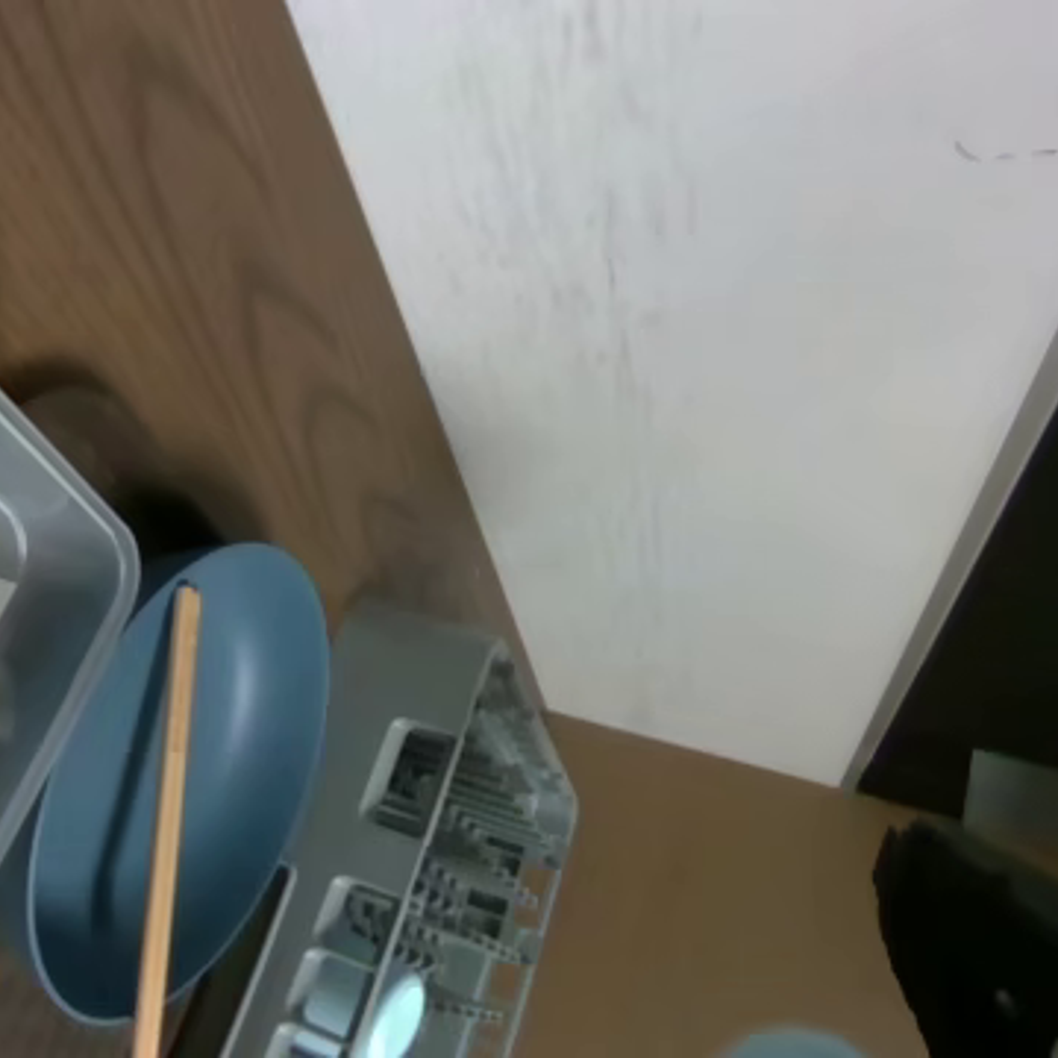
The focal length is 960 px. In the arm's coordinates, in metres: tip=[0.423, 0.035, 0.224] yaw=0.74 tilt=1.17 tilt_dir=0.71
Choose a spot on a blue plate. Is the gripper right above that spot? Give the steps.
Blue plate: at (72, 880)
Where the gripper would land: left of the picture
Offset right in the picture ≈ 0.145 m
Offset up in the picture ≈ -0.250 m
Picture right, in the arm's axes = (cos(yaw), sin(yaw)) = (cos(0.74), sin(0.74)) = (0.738, 0.674)
Picture up, in the arm's axes = (-sin(yaw), cos(yaw)) = (-0.674, 0.738)
Move = offset right · picture right + offset up · picture up = 0.145 · (0.738, 0.674) + (-0.250) · (-0.674, 0.738) = (0.276, -0.087) m
Target = tip + move = (0.423, 0.035) + (0.276, -0.087) = (0.699, -0.052) m
Length of the move = √(0.276² + (-0.087)²) = 0.289 m
Lined up (within 0.02 m)? 0.289 ≥ 0.02, so no
